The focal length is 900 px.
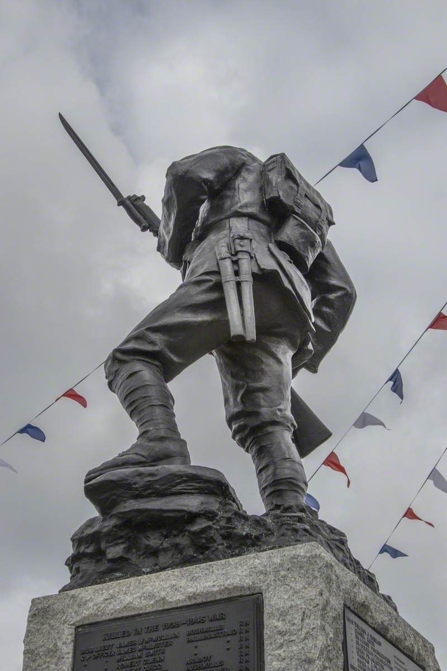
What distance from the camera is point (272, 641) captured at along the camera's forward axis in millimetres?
3400

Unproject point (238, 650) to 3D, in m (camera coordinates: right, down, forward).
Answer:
(0.06, 1.19, 3.43)

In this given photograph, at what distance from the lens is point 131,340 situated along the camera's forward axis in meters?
4.39

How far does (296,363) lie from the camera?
5066mm

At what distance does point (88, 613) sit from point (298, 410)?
6.12ft

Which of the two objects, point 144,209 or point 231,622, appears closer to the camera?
point 231,622

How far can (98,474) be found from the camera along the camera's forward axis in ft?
13.2

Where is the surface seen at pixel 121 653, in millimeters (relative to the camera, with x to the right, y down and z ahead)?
(-407, 1267, 3598)

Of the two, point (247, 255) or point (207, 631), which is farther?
point (247, 255)

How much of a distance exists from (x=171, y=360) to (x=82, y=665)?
4.81 ft

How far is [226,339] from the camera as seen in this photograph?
458 centimetres

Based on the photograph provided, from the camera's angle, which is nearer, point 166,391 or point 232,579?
point 232,579

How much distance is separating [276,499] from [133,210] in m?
2.40

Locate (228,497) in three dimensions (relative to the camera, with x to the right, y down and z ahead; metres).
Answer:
(0.02, 0.72, 4.01)

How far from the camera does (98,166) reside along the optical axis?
637 centimetres

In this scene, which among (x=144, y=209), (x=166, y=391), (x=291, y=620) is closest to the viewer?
(x=291, y=620)

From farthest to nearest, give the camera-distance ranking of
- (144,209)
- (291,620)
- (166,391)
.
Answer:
1. (144,209)
2. (166,391)
3. (291,620)

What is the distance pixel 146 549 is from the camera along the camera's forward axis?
3.81 m

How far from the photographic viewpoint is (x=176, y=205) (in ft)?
16.0

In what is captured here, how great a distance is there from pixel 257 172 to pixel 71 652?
2737mm

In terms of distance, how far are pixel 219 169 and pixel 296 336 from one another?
101 cm

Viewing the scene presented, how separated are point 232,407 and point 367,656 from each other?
1.55 metres

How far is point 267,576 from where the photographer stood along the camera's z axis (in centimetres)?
354
